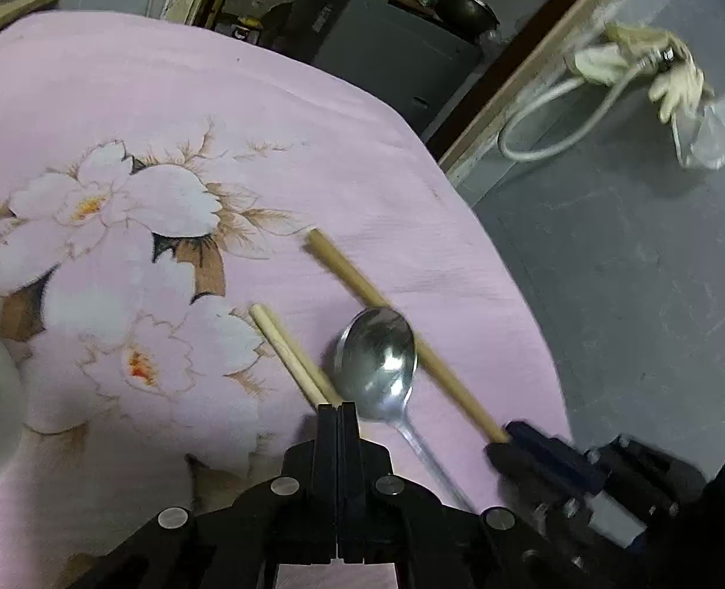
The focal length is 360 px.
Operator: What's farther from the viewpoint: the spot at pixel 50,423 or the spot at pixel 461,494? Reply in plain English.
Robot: The more distant is the spot at pixel 461,494.
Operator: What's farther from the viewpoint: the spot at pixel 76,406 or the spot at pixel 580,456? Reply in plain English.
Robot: The more distant is the spot at pixel 580,456.
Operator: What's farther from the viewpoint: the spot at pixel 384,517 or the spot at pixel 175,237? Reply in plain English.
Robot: The more distant is the spot at pixel 175,237.
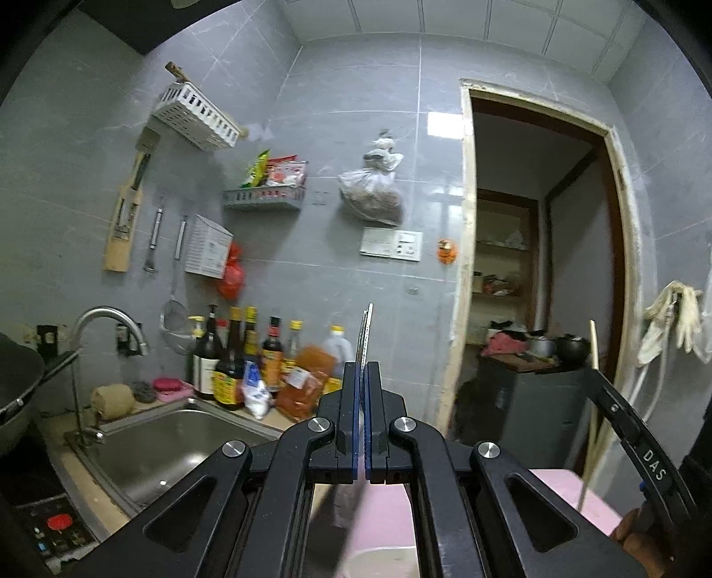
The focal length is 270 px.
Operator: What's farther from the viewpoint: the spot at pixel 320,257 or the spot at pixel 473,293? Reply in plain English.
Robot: The more distant is the spot at pixel 473,293.
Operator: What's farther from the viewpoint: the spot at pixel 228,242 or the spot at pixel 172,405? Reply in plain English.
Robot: The more distant is the spot at pixel 228,242.
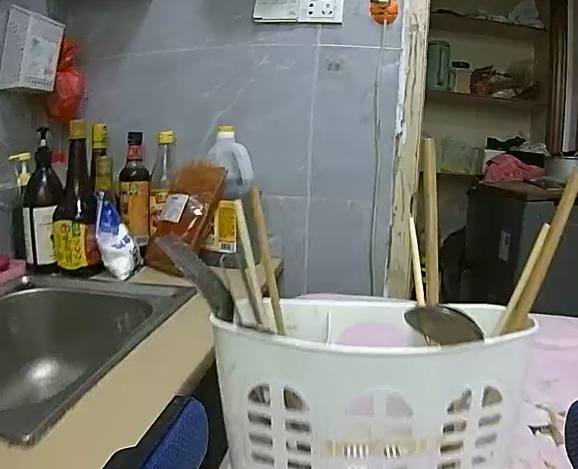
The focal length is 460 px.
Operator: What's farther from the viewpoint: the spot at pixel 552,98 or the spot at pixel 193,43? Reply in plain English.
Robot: The more distant is the spot at pixel 552,98.
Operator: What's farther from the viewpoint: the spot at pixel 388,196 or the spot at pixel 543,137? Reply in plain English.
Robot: The more distant is the spot at pixel 543,137.
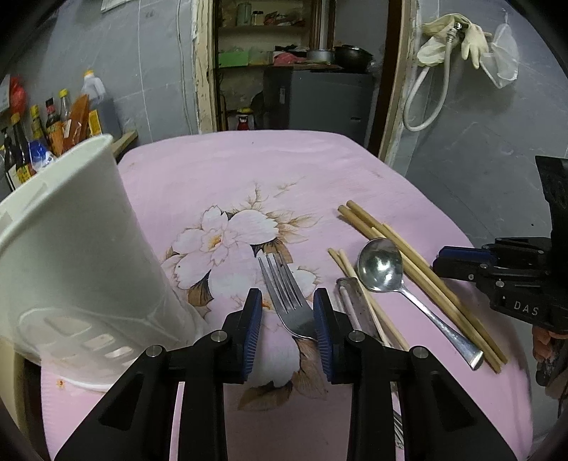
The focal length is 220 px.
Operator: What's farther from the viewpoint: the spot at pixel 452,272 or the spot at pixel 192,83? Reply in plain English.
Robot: The more distant is the spot at pixel 192,83.
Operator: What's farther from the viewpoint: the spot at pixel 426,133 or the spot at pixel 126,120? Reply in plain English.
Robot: The more distant is the spot at pixel 426,133.
